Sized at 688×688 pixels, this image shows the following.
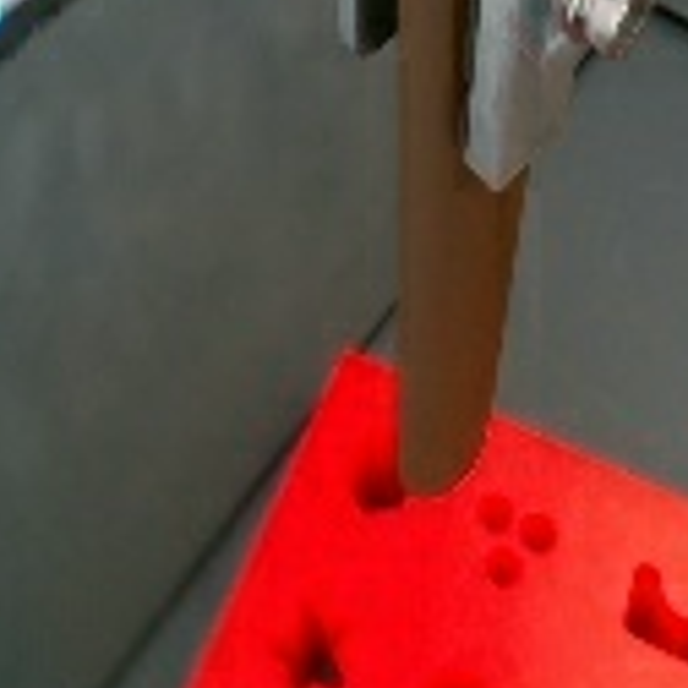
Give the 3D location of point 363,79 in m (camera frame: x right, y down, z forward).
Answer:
(0.012, -0.120, 0.507)

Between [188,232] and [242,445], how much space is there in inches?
3.55

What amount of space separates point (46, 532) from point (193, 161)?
0.512 ft

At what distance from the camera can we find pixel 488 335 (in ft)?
0.634

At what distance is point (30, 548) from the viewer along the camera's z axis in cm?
41.5

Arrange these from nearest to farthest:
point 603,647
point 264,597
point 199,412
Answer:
point 603,647 → point 264,597 → point 199,412

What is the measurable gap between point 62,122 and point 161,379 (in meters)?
0.108

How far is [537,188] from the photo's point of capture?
21.77 inches

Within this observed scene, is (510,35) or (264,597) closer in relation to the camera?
(510,35)

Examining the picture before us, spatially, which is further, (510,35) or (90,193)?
(90,193)

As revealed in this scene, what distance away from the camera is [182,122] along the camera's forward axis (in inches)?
17.82

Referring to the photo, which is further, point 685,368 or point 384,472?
point 685,368

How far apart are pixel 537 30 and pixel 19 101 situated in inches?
13.98

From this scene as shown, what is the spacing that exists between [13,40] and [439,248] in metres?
0.318

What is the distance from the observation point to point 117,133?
0.436 meters

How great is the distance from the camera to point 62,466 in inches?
16.61

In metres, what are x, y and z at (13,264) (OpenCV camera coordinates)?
(-0.155, -0.029, 0.411)

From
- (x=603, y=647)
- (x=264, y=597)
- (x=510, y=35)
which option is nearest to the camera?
(x=510, y=35)

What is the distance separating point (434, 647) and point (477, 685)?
22 millimetres

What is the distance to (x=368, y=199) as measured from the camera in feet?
1.665

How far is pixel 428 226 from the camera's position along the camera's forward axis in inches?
6.45

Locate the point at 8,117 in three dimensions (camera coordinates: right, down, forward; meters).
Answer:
(-0.160, -0.081, 0.410)

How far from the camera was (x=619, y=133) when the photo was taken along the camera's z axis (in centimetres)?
56.8
